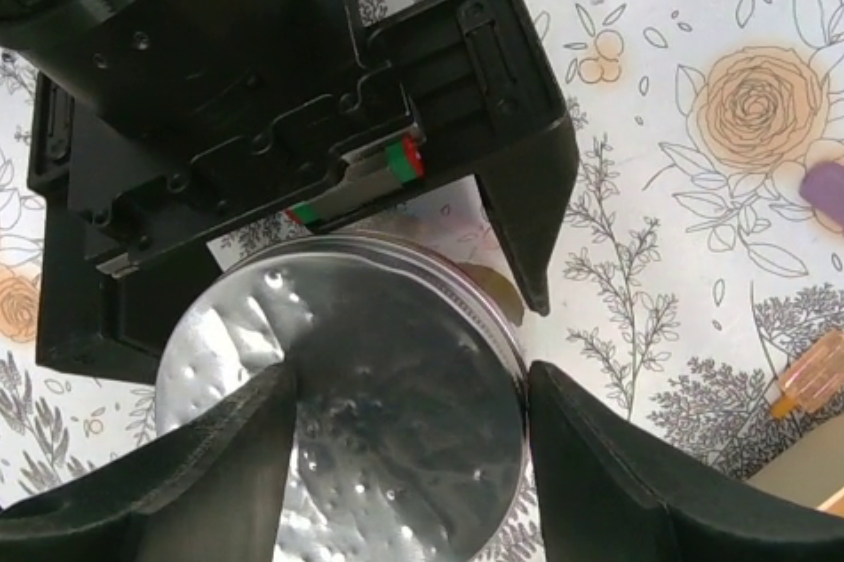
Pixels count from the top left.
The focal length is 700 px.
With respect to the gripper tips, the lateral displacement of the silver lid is 0.6 centimetres left.
